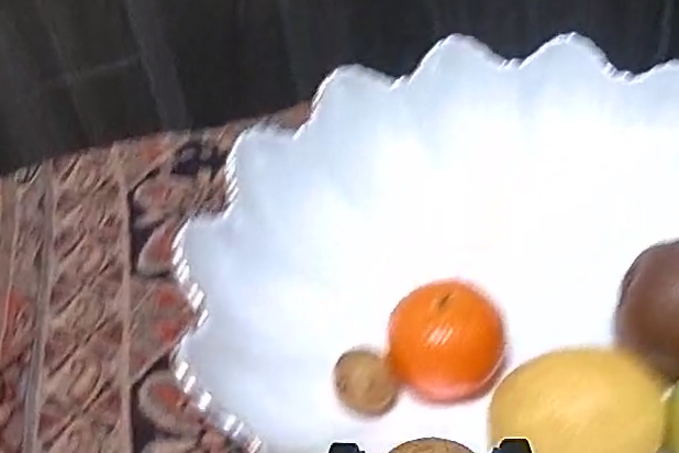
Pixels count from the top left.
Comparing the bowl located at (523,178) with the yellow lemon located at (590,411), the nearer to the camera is the yellow lemon.
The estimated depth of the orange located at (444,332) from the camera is 25.2 centimeters.
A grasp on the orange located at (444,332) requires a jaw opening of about 4.4 centimeters.
